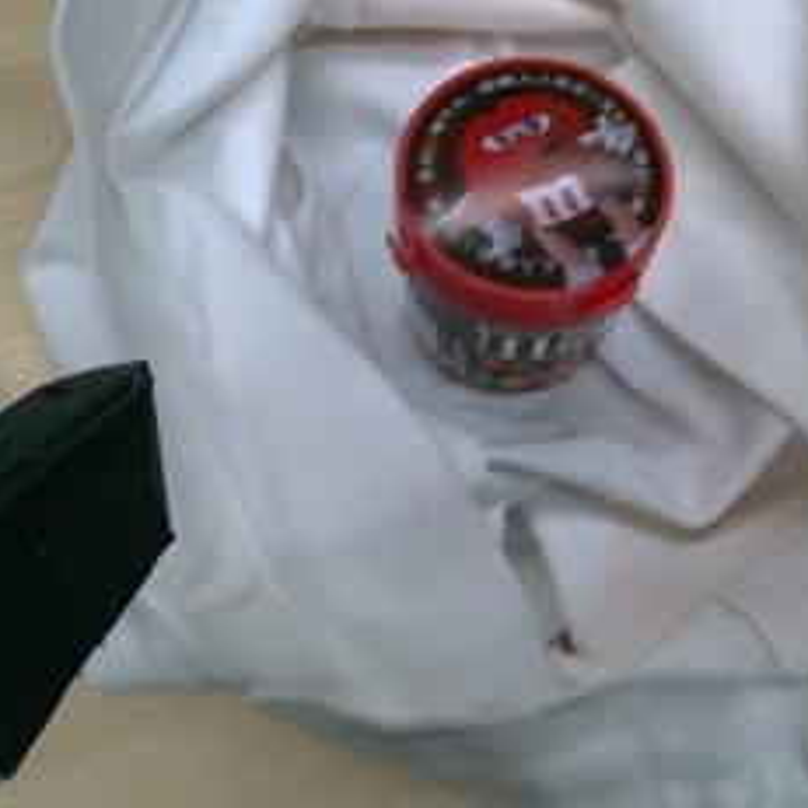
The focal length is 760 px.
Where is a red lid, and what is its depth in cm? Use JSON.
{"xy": [533, 162], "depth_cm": 17.2}
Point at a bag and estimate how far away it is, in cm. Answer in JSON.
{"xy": [575, 589], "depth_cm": 20.7}
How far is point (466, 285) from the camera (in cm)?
16.7
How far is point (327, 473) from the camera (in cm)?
16.7
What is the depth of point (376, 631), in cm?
15.4
